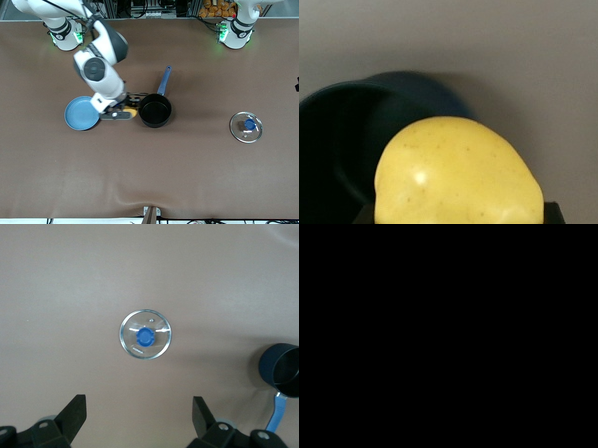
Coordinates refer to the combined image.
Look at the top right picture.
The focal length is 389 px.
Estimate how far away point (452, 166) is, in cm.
14.1
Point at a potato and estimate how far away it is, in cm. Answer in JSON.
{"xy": [456, 211], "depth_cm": 13.1}
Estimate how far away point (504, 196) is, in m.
0.137
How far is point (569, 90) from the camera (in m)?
0.345
